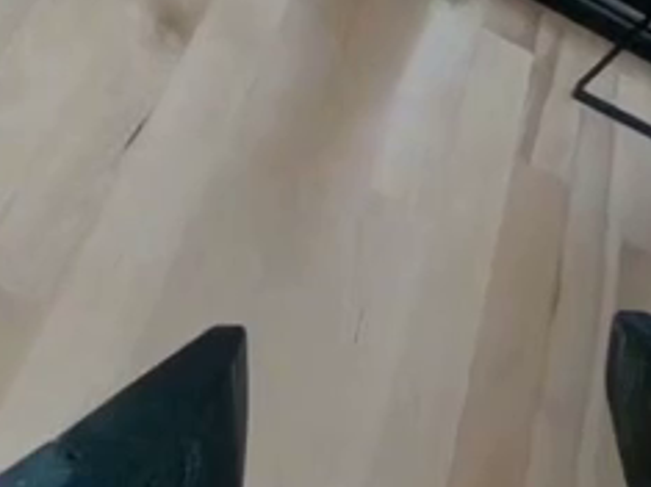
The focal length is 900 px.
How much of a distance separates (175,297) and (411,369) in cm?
14.4

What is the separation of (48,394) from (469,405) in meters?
0.240

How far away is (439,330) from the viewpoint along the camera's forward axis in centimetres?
55.2

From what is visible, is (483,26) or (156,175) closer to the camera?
(156,175)

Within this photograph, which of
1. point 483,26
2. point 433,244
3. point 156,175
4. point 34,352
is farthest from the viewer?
point 483,26

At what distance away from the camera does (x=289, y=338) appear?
1.676 feet

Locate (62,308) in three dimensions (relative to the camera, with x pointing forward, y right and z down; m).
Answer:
(0.469, -0.136, 0.033)

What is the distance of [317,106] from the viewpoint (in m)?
0.596

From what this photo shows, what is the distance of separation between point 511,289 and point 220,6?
0.887 ft

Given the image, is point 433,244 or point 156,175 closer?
point 156,175

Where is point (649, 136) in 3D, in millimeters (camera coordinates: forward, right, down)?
(709, 257, -85)

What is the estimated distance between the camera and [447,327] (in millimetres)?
554

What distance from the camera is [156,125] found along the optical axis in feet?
1.776

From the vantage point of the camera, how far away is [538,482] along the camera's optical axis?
1.735 feet

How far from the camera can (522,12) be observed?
28.40 inches

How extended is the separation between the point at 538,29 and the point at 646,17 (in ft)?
0.320

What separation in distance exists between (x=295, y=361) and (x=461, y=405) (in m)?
0.105

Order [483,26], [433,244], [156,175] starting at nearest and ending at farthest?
[156,175], [433,244], [483,26]

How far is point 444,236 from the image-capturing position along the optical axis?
586mm

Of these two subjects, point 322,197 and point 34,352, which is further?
point 322,197

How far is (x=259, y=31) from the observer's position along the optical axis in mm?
607

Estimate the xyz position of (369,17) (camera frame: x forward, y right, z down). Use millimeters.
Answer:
(653, 32, -165)

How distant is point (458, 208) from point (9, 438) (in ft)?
1.039
